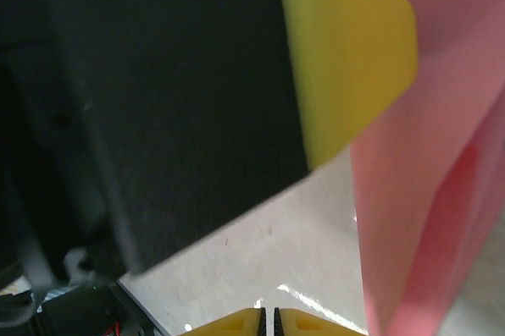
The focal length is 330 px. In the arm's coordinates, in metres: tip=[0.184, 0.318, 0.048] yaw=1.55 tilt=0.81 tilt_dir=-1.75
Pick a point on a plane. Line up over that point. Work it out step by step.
Plane: pixel (438, 206)
Spot straight below the gripper: (348, 270)
Error right in the image ≈ 0.026 m
Error up in the image ≈ 0.032 m
Image right, in the arm's axes = (cos(yaw), sin(yaw)) = (cos(1.55), sin(1.55)) = (0.021, 1.000)
Image up, in the arm's axes = (-sin(yaw), cos(yaw)) = (-1.000, 0.021)
Move = error right × image right + error up × image up = 0.026 × (0.021, 1.000) + 0.032 × (-1.000, 0.021) = (-0.031, 0.027) m
New position = tip + move = (0.184, 0.318) + (-0.031, 0.027) = (0.153, 0.345) m
Distance to move = √((-0.031)² + 0.027²) = 0.041 m
Lined up before moving (within 0.02 m)? 0.041 ≥ 0.02, so no
